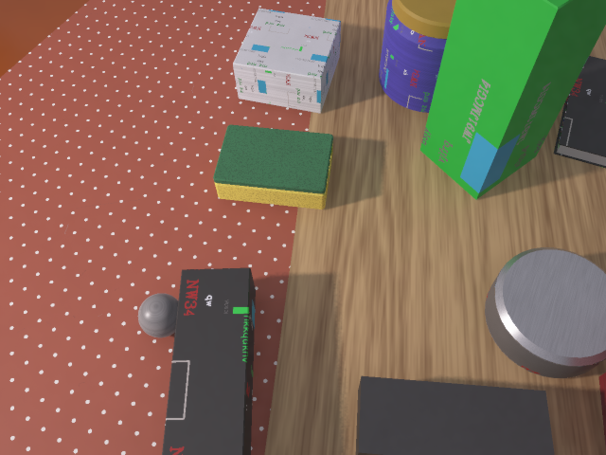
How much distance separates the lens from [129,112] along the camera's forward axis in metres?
0.513

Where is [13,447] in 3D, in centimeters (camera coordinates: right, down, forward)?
(-18.8, 14.3, 36.2)

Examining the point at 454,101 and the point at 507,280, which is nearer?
the point at 507,280

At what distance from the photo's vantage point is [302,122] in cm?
50.1

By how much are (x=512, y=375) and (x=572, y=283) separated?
2.89 inches

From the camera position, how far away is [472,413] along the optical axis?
332 millimetres

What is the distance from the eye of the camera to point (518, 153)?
0.432m

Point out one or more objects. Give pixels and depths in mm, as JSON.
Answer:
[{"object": "can", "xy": [549, 312], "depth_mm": 362}, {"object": "box", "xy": [288, 60], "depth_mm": 479}, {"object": "ball", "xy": [158, 315], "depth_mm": 376}, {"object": "sponge", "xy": [275, 167], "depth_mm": 437}]

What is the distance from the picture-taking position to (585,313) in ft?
1.184

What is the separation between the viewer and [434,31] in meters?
0.425

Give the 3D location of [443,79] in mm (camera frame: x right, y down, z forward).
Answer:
(102, -107, 402)

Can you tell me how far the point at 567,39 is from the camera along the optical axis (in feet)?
1.095

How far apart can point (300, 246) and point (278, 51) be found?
6.98 inches

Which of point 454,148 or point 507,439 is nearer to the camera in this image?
point 507,439

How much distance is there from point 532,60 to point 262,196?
0.216 meters

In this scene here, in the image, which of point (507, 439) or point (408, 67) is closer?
point (507, 439)

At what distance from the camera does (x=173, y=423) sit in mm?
328

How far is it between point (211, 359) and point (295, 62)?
26.4 centimetres
